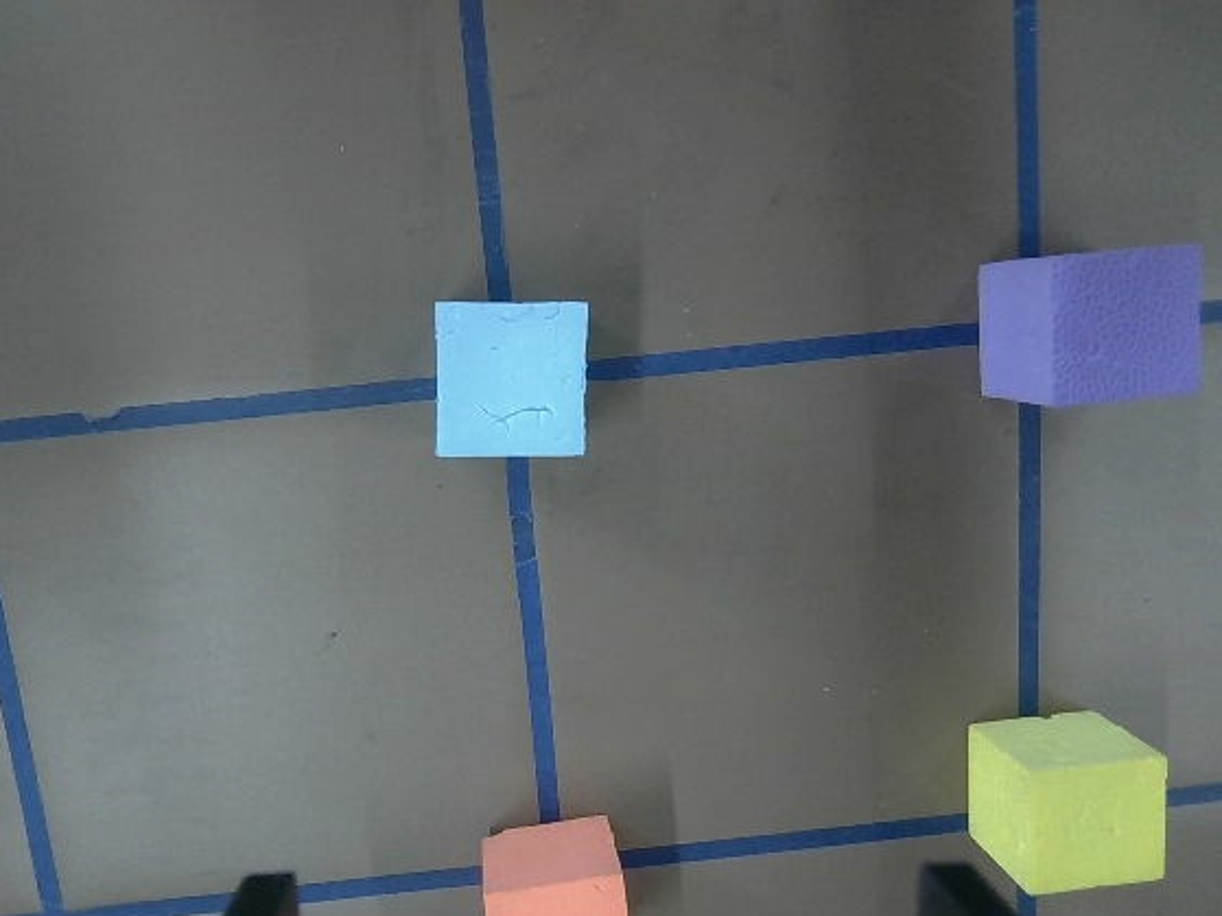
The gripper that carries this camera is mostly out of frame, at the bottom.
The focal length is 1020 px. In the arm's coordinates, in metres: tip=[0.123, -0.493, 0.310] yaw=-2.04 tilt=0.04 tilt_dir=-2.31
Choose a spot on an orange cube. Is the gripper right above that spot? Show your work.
Orange cube: at (554, 884)
Where the gripper would land: (530, 572)
Offset right in the image ~ 0.006 m
Offset up in the image ~ -0.124 m
Image right, in the arm's axes = (cos(yaw), sin(yaw)) = (cos(-2.04), sin(-2.04)) = (-0.452, -0.892)
Image up, in the arm's axes = (-sin(yaw), cos(yaw)) = (0.892, -0.452)
Move = offset right * image right + offset up * image up = 0.006 * (-0.452, -0.892) + (-0.124) * (0.892, -0.452) = (-0.113, 0.051) m
Goal = tip + move = (0.123, -0.493) + (-0.113, 0.051) = (0.010, -0.442) m
Length of the move = sqrt((-0.113)**2 + 0.051**2) = 0.124 m
Lined up (within 0.02 m)? 0.124 >= 0.02, so no
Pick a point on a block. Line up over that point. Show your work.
Block: at (1078, 329)
Where the gripper would land: (530, 572)
Offset right in the image ~ 0.208 m
Offset up in the image ~ 0.100 m
Image right, in the arm's axes = (cos(yaw), sin(yaw)) = (cos(-2.04), sin(-2.04)) = (-0.452, -0.892)
Image up, in the arm's axes = (-sin(yaw), cos(yaw)) = (0.892, -0.452)
Move = offset right * image right + offset up * image up = 0.208 * (-0.452, -0.892) + 0.100 * (0.892, -0.452) = (-0.005, -0.231) m
Goal = tip + move = (0.123, -0.493) + (-0.005, -0.231) = (0.118, -0.724) m
Length of the move = sqrt((-0.005)**2 + (-0.231)**2) = 0.231 m
Lined up before the move (within 0.02 m)? 0.231 >= 0.02, so no
